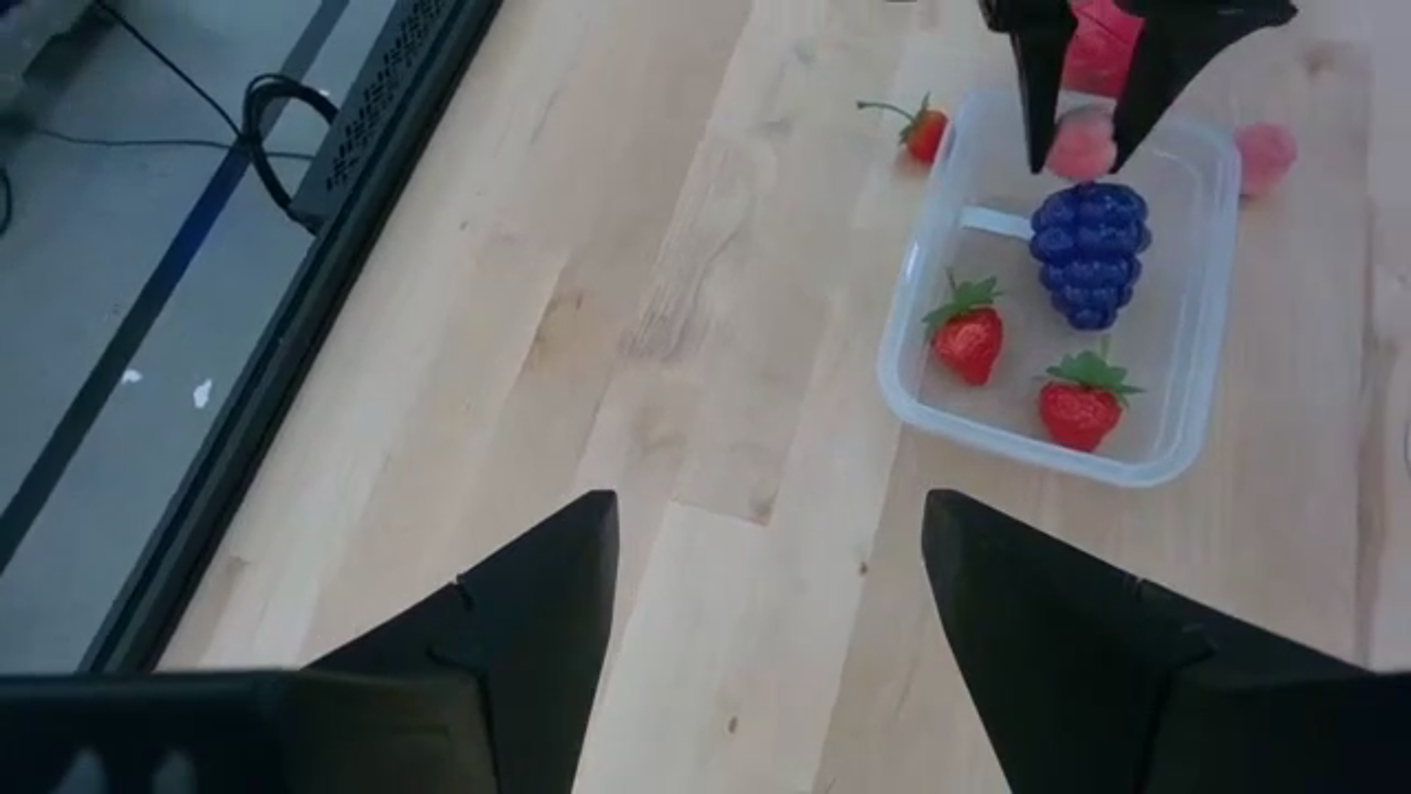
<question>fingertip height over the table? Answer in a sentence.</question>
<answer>The drop is 21.2 cm.</answer>
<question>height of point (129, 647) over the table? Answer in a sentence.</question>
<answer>It's 1.6 cm up.</answer>
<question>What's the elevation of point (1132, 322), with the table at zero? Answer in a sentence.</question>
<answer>Its height is 0.0 cm.</answer>
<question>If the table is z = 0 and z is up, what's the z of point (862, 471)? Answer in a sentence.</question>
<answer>Its height is 0.0 cm.</answer>
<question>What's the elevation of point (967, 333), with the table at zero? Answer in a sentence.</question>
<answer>It's 2.9 cm up.</answer>
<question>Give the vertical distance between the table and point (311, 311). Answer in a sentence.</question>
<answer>Its height is 1.7 cm.</answer>
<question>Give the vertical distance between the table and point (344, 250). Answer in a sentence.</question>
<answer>It's 1.7 cm up.</answer>
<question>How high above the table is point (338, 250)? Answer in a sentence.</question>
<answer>It's 1.8 cm up.</answer>
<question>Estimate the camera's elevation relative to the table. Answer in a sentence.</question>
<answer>The camera is at 32.2 cm.</answer>
